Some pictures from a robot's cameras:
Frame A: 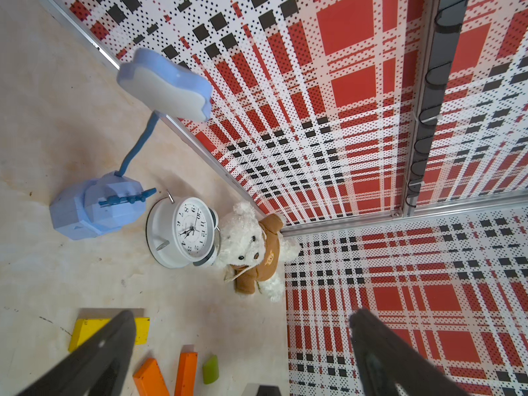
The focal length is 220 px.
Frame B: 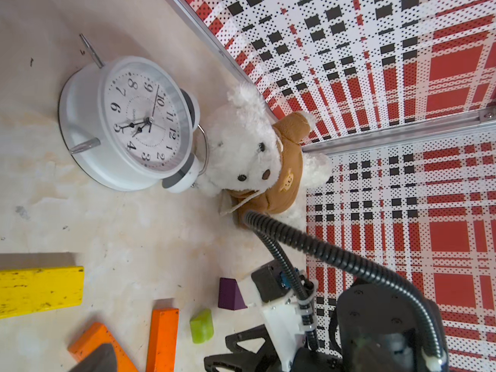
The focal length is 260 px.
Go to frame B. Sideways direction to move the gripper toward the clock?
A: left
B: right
A
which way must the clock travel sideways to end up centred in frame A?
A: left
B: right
B
